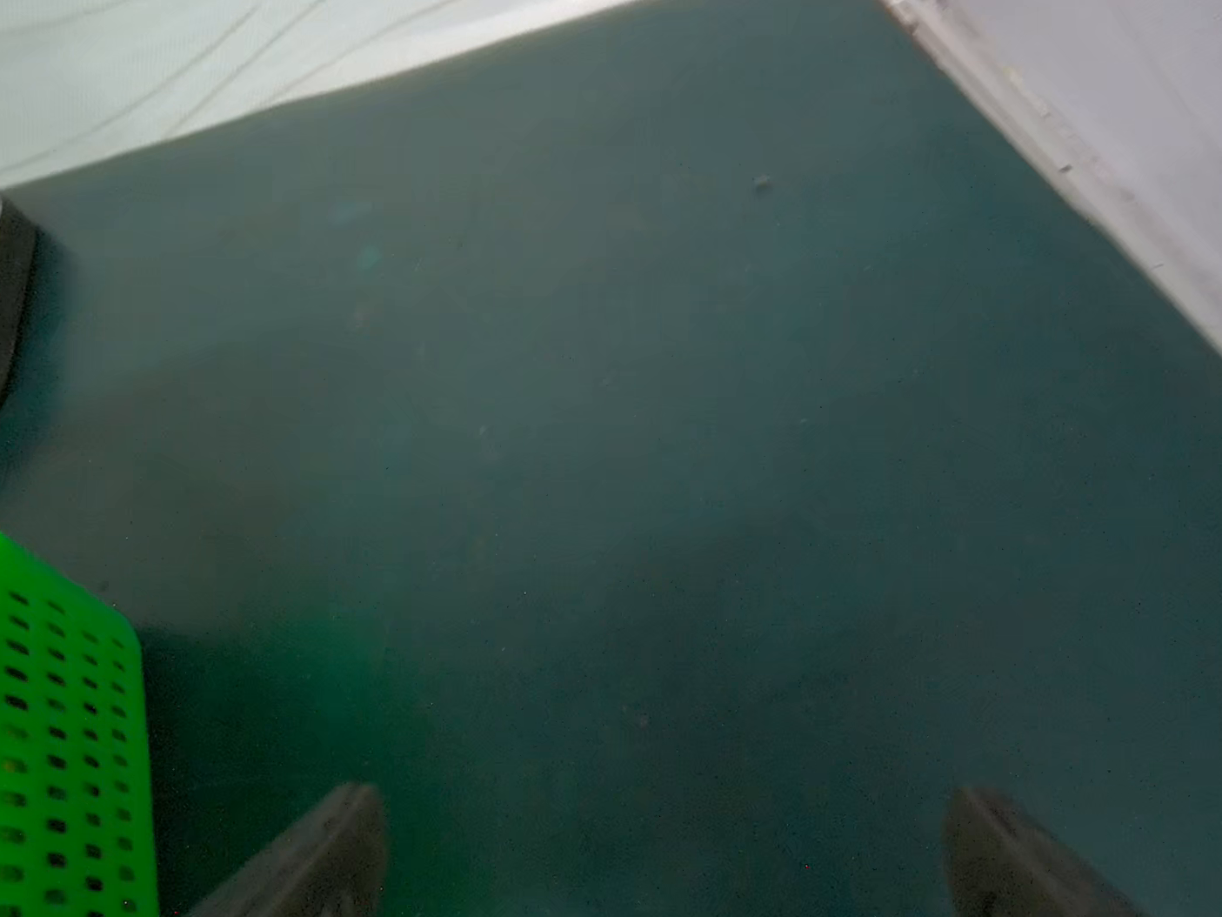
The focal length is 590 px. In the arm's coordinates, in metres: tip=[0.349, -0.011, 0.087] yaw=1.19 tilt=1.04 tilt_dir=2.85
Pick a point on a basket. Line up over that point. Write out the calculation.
Basket: at (26, 793)
Spot straight below the gripper: (690, 852)
Error right in the picture ~ -0.153 m
Error up in the picture ~ 0.009 m
Picture right, in the arm's axes = (cos(yaw), sin(yaw)) = (cos(1.19), sin(1.19)) = (0.372, 0.928)
Picture up, in the arm's axes = (-sin(yaw), cos(yaw)) = (-0.928, 0.372)
Move = error right * picture right + error up * picture up = -0.153 * (0.372, 0.928) + 0.009 * (-0.928, 0.372) = (-0.065, -0.139) m
Goal = tip + move = (0.349, -0.011) + (-0.065, -0.139) = (0.284, -0.150) m
Length of the move = sqrt((-0.065)**2 + (-0.139)**2) = 0.153 m
Lined up to begin with (within 0.02 m)? 0.153 >= 0.02, so no
